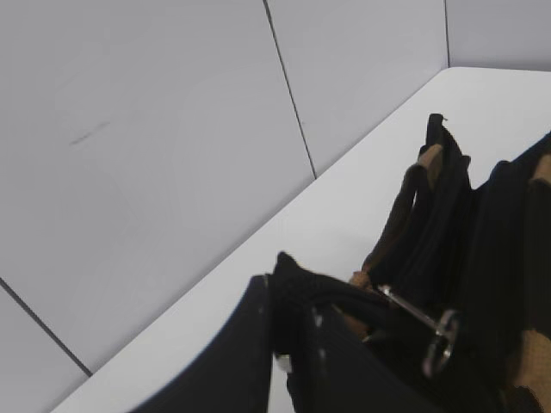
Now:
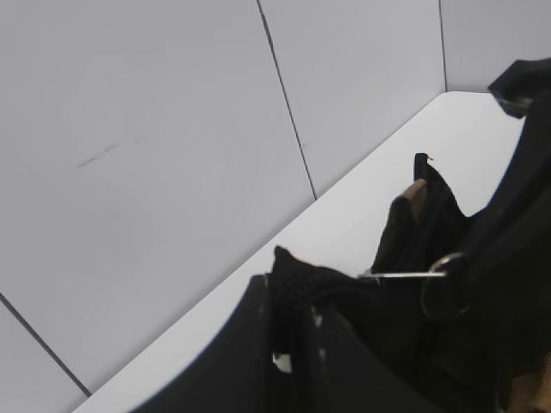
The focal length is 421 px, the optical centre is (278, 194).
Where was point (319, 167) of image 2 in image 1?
[320, 145]
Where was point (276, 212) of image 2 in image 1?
[276, 190]
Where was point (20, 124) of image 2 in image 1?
out of view
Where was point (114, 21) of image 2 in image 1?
out of view
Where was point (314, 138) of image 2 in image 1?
[315, 114]
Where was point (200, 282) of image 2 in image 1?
[199, 262]
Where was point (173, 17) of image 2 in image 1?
out of view
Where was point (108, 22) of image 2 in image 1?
out of view
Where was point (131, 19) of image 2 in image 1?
out of view
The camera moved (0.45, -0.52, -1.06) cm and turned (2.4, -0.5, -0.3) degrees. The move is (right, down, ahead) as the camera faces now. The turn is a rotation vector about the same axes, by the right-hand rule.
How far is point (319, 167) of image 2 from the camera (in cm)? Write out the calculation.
Same point in image 1: (320, 145)
Lens distortion: small
Without the rotation = (320, 145) rotated by (-2.4, 0.5, 0.3) degrees = (324, 163)
Disparity in x = 324 - 319 = 5 px, too small to triangulate
Estimated depth ~ 61.2 cm
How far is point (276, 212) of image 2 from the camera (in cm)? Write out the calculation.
Same point in image 1: (276, 190)
Lens distortion: small
Without the rotation = (276, 190) rotated by (-2.4, 0.5, 0.3) degrees = (280, 208)
Disparity in x = 280 - 276 = 4 px, too small to triangulate
Estimated depth ~ 57.8 cm
